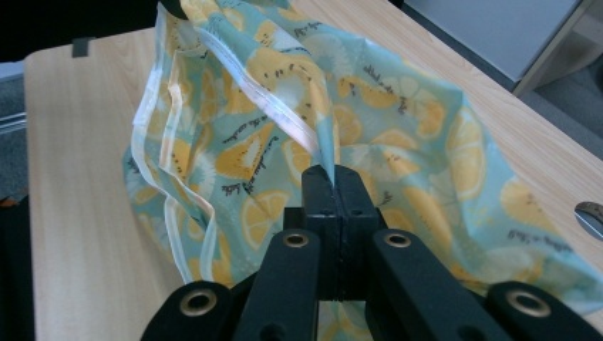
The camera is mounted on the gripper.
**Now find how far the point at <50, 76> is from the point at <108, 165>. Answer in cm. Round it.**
19 cm

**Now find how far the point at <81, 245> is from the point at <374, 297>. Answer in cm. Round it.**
30 cm

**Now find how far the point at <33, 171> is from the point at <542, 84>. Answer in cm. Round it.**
177 cm

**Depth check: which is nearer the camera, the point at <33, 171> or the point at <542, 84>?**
The point at <33, 171>

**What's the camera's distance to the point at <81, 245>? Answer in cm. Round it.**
28 cm

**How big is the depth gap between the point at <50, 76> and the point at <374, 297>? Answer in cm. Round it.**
34 cm

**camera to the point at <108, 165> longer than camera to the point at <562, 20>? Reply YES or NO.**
NO

